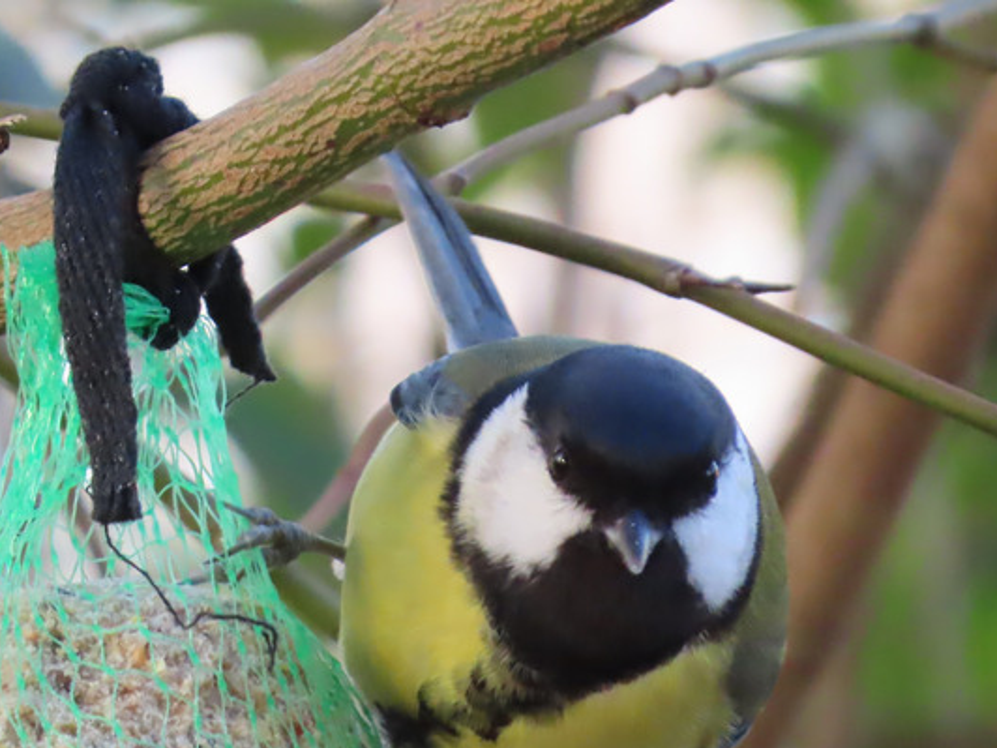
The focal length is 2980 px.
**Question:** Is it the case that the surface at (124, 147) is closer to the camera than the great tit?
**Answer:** yep

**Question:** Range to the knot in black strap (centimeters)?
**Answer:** about 30.6 cm

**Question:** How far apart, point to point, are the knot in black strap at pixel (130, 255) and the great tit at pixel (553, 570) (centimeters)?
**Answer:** about 8.0 cm

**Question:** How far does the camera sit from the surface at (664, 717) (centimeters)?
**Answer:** about 37.2 cm

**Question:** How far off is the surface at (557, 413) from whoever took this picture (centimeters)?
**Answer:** about 35.6 cm

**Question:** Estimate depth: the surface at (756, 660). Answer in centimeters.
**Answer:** about 39.3 cm

